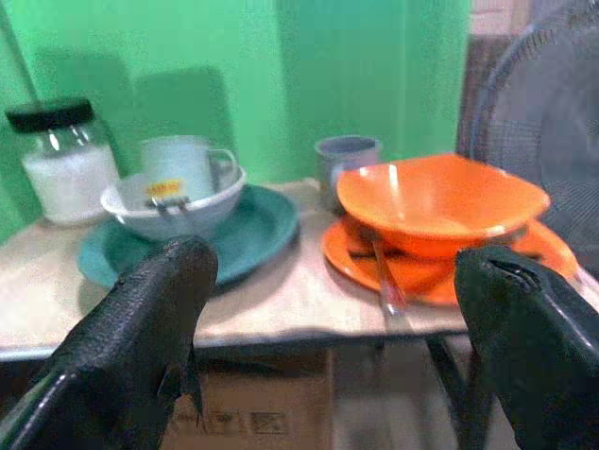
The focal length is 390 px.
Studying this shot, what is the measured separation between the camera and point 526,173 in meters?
0.593

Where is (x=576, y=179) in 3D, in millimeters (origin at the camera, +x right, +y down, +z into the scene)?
(427, -71, 583)

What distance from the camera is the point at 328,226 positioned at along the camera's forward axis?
1.433 feet

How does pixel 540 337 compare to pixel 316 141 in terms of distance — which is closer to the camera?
pixel 540 337

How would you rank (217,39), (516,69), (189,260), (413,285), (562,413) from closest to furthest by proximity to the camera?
(562,413)
(189,260)
(413,285)
(217,39)
(516,69)

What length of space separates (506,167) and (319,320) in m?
0.461

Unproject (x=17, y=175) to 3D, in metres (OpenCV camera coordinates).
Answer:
(-0.366, -0.064, 0.496)

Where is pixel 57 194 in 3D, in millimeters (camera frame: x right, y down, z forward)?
(-304, -38, 479)

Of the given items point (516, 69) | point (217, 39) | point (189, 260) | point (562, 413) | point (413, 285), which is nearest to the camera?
point (562, 413)

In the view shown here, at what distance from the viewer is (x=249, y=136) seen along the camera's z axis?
55.3cm

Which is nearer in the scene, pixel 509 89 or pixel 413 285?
pixel 413 285

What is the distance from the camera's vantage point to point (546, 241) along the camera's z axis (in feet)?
1.167

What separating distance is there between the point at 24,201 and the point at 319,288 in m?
0.422

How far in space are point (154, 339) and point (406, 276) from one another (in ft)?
0.980

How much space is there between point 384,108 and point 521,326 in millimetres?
504

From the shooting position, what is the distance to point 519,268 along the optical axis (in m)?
0.076

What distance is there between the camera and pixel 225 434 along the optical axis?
56.4cm

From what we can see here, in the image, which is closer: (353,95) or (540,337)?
(540,337)

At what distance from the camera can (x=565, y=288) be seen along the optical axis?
0.067 metres

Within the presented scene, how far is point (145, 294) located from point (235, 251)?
0.337 metres

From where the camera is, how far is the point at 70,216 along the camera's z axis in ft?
1.609

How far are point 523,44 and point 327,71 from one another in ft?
1.012

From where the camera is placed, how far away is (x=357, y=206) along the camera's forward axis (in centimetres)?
37.9
